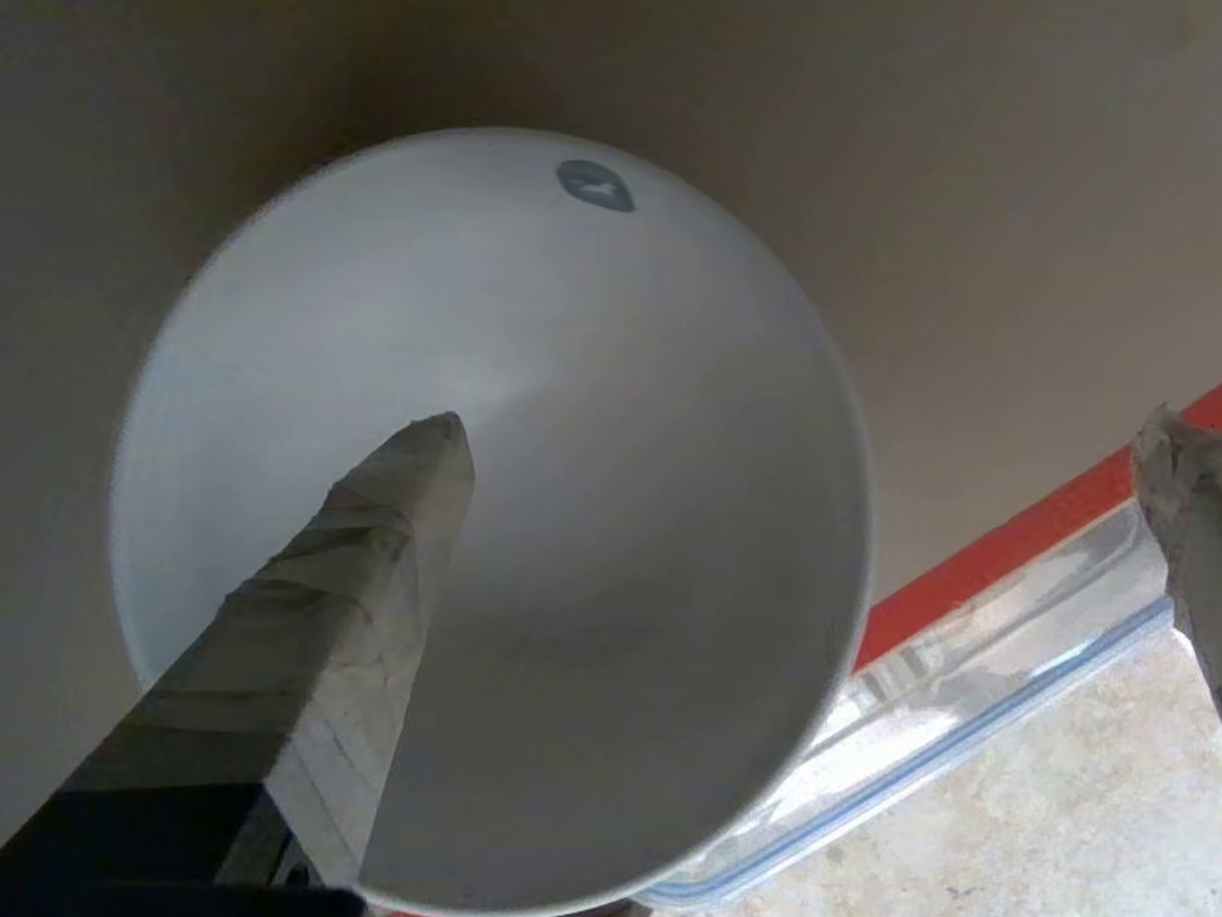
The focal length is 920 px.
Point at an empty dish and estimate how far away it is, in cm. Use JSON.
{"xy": [618, 406], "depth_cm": 17.0}
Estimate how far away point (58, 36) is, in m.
0.216
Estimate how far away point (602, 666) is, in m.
0.166
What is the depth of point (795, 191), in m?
0.199
